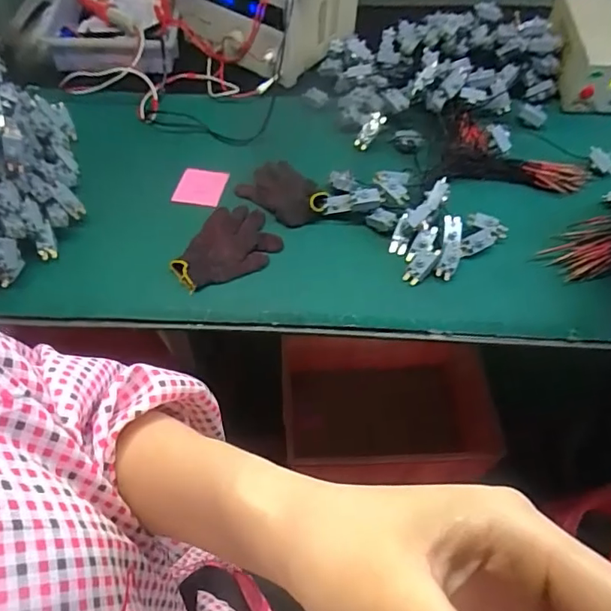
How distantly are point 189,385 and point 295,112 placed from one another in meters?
0.93

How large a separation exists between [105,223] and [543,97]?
3.043ft

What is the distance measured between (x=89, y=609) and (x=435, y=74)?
1.10m

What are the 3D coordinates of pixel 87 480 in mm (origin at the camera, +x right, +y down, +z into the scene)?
(-108, 87, 233)

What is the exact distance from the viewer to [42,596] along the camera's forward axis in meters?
0.17

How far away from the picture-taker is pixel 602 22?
1284 mm

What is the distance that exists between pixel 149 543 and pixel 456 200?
0.80 meters

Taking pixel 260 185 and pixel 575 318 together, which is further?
pixel 260 185

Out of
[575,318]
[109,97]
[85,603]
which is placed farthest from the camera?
[109,97]

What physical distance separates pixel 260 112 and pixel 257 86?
50 millimetres

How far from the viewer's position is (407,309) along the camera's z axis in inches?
31.28

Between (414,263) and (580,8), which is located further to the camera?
(580,8)

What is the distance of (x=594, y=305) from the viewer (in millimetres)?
813

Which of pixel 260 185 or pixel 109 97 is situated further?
pixel 109 97

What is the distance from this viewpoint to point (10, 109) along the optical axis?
0.81 metres

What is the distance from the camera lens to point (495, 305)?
0.81m

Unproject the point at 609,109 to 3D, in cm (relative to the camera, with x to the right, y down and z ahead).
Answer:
(62.2, -39.1, 114.5)

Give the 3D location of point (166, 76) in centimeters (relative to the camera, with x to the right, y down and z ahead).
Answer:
(-30.4, -48.1, 113.6)

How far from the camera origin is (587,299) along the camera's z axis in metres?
0.82

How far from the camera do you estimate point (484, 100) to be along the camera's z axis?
108.7 cm

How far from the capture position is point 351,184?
945 mm

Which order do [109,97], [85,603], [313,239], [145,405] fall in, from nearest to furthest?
[85,603], [145,405], [313,239], [109,97]

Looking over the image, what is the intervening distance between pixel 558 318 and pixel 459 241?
0.20 meters
